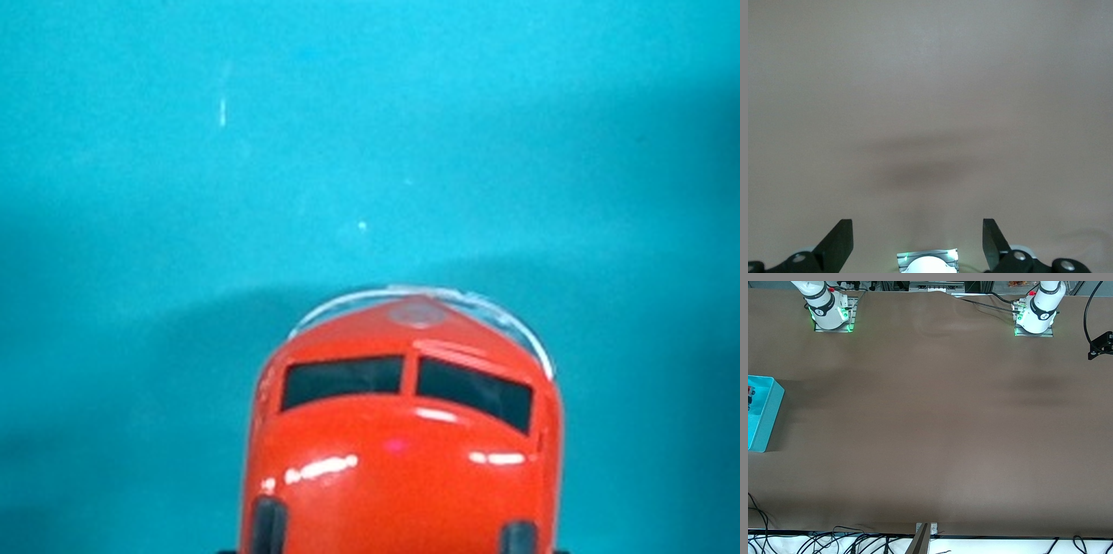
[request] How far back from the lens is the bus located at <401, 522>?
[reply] I'd say 11.4 centimetres.
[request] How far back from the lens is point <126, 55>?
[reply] I'd say 18.8 centimetres.
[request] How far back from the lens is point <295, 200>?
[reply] I'd say 20.0 centimetres.
